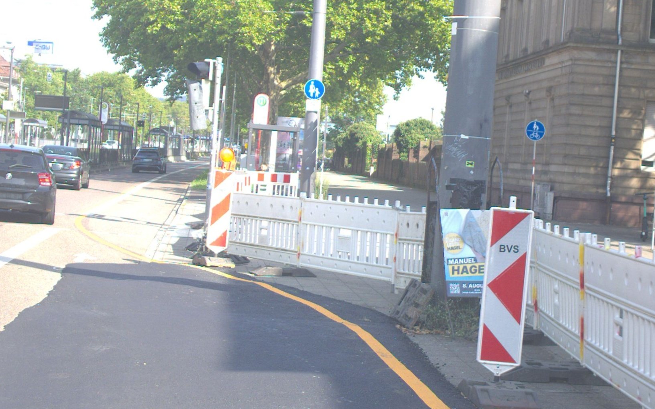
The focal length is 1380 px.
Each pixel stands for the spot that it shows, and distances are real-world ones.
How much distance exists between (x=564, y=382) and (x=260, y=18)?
43.6 m

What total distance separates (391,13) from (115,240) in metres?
40.3

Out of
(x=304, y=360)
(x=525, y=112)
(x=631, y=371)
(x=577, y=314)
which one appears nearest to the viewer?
(x=631, y=371)

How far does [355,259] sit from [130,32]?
41623mm

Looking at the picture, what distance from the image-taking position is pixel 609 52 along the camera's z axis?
41.2 metres

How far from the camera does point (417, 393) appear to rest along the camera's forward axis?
29.4ft

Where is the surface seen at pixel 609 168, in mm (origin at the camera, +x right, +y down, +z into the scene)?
(8450, -1066, 41389)

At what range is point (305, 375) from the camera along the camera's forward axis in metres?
9.48

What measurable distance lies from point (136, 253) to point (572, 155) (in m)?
23.8

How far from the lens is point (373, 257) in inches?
675

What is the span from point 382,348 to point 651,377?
2730mm

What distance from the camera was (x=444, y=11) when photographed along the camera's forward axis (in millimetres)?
59506

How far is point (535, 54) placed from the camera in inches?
1875

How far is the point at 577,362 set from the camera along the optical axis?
11.3m

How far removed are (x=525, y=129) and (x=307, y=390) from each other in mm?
41494

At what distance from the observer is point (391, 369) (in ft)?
32.3

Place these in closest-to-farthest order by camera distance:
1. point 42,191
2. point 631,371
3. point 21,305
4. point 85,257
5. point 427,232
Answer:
point 631,371, point 21,305, point 427,232, point 85,257, point 42,191

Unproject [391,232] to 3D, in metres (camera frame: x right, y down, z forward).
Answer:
(0.78, 0.34, 16.81)

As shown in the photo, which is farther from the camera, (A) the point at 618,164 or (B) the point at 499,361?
(A) the point at 618,164

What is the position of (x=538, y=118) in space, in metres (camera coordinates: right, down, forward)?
(6.30, -2.54, 41.29)

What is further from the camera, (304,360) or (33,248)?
(33,248)

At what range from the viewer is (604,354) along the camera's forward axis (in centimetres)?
987

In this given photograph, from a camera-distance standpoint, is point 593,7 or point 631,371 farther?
point 593,7
